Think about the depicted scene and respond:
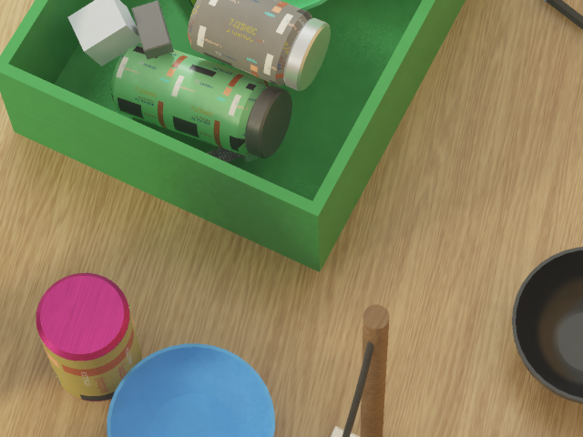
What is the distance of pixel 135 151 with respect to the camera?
1660 mm

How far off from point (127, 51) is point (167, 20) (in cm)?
10.4

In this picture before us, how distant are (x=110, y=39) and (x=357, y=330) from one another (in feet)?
1.049

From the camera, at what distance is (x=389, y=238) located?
1711 millimetres

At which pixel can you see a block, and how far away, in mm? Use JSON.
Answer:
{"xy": [105, 29], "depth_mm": 1680}

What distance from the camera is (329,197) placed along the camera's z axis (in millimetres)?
1600

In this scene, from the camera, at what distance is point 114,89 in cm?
170.2

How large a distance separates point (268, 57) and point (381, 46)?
18.2cm

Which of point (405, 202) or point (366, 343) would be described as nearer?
point (366, 343)

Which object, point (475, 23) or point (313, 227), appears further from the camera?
point (475, 23)

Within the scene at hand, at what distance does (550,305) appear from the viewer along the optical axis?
5.490 ft

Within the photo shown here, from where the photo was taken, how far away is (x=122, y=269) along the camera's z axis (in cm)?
170.6

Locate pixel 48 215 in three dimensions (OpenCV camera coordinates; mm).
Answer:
(-209, -3, 1728)

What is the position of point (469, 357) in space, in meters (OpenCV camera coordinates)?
(0.148, 0.116, 1.667)

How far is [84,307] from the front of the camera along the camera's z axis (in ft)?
5.169

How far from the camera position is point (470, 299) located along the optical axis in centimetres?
168.8

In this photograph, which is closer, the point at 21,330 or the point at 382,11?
the point at 21,330

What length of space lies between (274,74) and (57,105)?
7.12 inches
